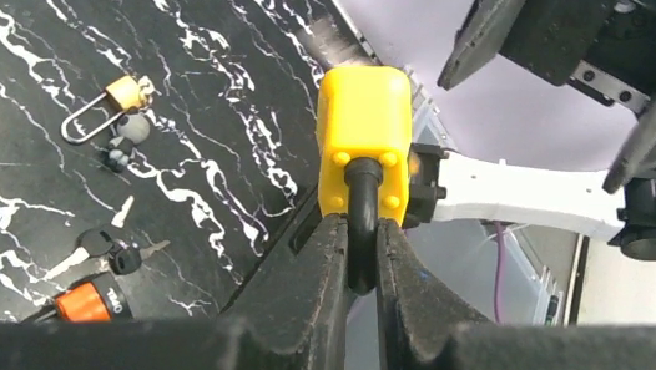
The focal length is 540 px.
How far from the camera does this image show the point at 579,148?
2.627 feet

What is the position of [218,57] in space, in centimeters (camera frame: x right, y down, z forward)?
(-11.7, -13.8, 58.9)

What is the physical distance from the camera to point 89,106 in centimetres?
47.6

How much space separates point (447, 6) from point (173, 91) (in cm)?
41.0

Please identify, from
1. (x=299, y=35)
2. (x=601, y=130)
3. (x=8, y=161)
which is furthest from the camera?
(x=601, y=130)

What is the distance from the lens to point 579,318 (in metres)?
2.80

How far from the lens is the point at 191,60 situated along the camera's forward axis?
0.56 metres

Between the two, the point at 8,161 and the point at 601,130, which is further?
the point at 601,130

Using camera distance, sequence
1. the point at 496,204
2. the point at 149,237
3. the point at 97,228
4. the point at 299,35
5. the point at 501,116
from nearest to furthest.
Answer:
the point at 97,228 < the point at 149,237 < the point at 496,204 < the point at 299,35 < the point at 501,116

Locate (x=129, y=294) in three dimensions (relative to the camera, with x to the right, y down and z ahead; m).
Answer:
(-0.165, 0.091, 0.468)

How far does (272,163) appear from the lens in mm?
612

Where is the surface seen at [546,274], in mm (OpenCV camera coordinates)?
(433, 177, 1041)

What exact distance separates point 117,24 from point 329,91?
425mm

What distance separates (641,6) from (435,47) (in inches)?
22.90

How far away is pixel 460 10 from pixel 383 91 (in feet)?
2.11

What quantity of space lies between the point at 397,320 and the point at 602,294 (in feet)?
10.28

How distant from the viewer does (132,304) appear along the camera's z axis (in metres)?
0.47

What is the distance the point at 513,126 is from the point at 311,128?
0.35 metres

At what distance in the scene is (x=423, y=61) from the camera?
82.4cm

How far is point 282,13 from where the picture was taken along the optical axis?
67.5 cm

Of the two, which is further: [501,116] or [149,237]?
[501,116]

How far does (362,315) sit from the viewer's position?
0.66 metres

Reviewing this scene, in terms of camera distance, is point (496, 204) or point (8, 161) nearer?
point (8, 161)
